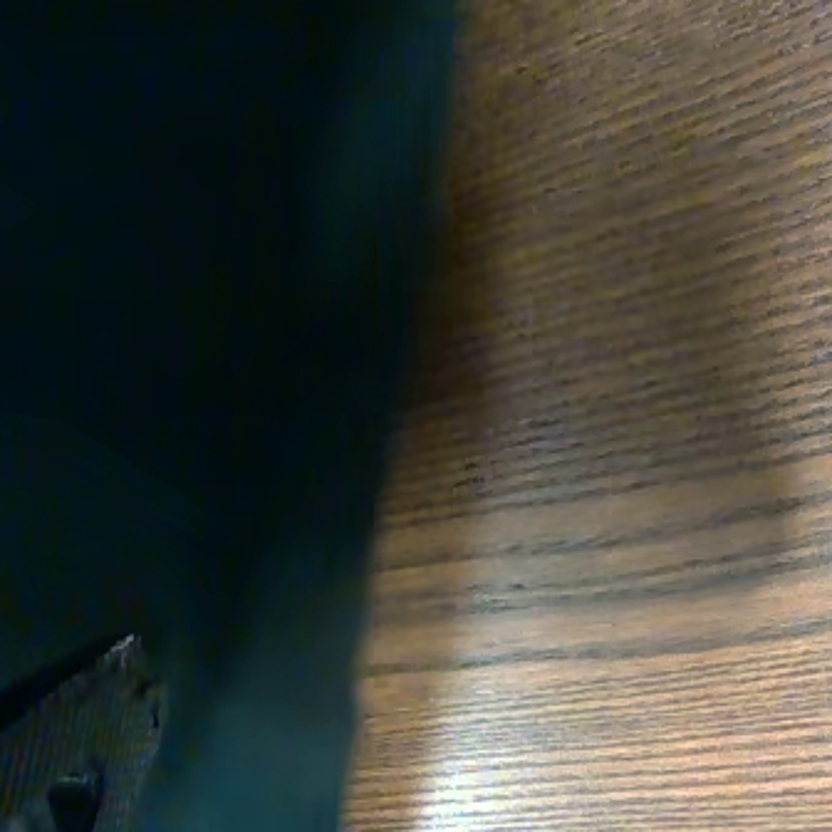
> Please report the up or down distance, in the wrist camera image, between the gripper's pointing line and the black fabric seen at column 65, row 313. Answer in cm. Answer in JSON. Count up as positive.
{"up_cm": 1.7}
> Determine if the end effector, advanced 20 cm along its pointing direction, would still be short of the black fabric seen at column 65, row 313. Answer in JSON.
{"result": false}
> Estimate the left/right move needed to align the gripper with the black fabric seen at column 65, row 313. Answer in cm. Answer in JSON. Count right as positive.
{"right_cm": -9.4}
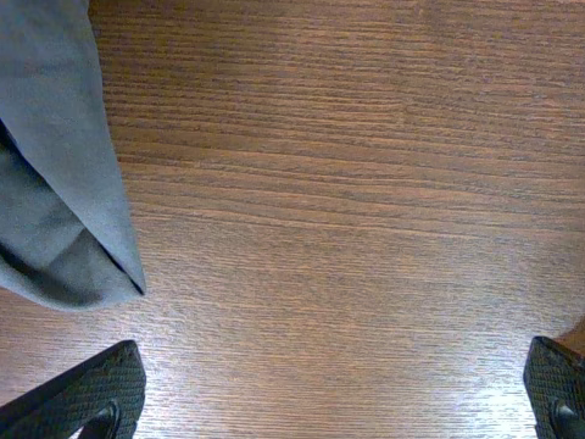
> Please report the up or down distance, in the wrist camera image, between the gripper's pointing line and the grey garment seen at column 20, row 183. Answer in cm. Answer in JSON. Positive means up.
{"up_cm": 2.7}
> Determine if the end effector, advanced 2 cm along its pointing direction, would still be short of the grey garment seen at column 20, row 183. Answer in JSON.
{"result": true}
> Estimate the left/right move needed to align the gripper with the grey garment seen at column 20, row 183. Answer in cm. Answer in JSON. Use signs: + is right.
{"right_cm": -10.2}
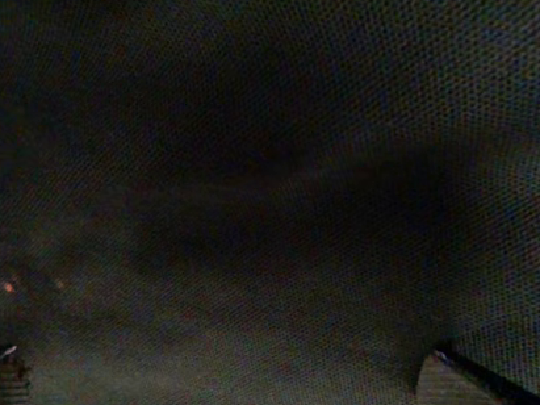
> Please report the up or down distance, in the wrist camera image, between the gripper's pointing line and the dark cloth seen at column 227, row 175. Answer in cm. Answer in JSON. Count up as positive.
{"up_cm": 3.9}
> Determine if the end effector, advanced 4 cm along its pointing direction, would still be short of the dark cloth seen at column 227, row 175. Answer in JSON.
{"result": false}
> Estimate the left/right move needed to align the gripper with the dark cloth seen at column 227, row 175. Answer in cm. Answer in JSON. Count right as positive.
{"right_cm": 0.1}
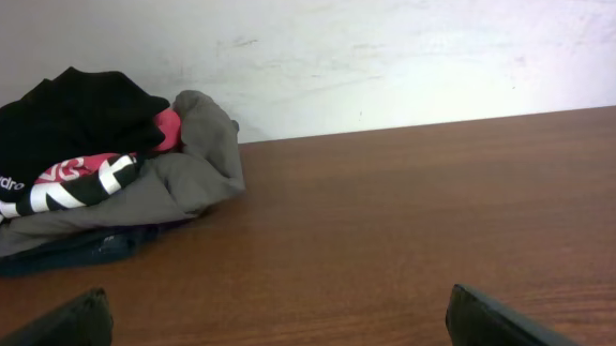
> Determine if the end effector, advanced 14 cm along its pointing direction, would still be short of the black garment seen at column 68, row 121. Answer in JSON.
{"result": true}
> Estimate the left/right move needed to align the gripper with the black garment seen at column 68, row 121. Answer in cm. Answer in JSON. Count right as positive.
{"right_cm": -24.3}
